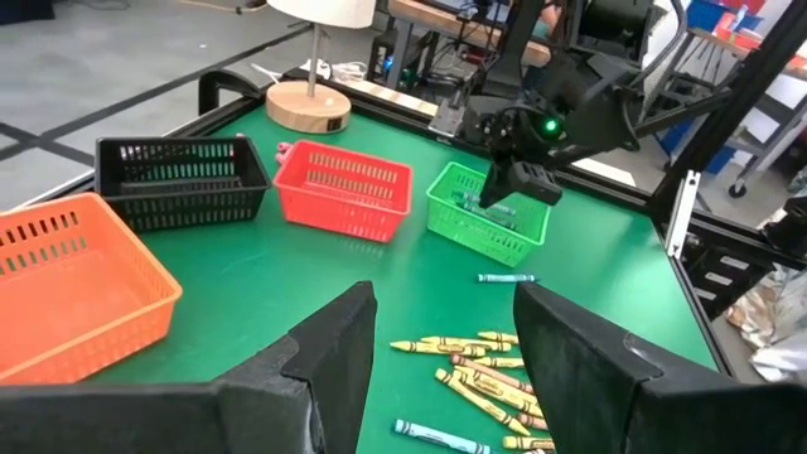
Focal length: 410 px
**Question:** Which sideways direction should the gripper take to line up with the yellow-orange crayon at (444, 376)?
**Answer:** right

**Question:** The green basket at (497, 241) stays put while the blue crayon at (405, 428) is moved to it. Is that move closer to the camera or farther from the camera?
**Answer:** farther

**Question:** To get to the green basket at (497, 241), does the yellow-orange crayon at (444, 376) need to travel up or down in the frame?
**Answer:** up

